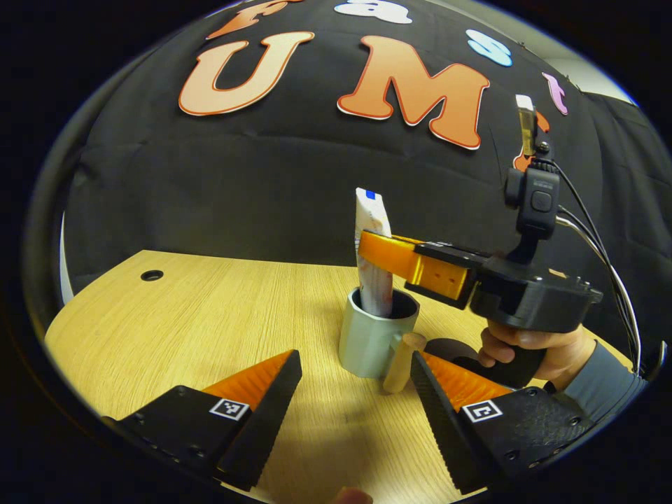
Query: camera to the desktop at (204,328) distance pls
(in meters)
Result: 0.262 meters
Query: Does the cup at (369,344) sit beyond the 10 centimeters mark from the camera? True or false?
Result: true
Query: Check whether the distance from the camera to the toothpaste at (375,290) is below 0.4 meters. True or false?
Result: true
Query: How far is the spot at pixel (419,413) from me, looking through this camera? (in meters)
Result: 0.168 meters
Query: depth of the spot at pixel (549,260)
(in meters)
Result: 0.640 meters
